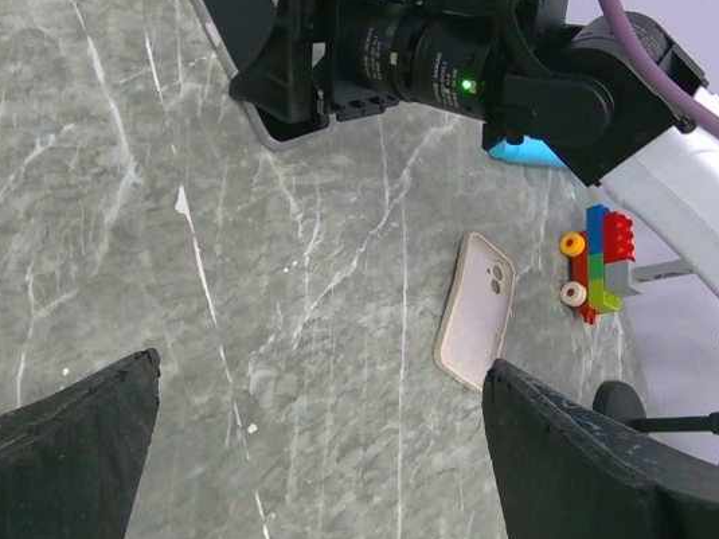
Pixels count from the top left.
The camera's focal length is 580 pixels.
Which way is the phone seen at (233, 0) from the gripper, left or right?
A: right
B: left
B
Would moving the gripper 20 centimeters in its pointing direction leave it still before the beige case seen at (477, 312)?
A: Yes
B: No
A
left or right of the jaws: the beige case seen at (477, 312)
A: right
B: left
A
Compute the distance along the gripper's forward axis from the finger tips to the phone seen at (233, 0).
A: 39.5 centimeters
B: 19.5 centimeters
A
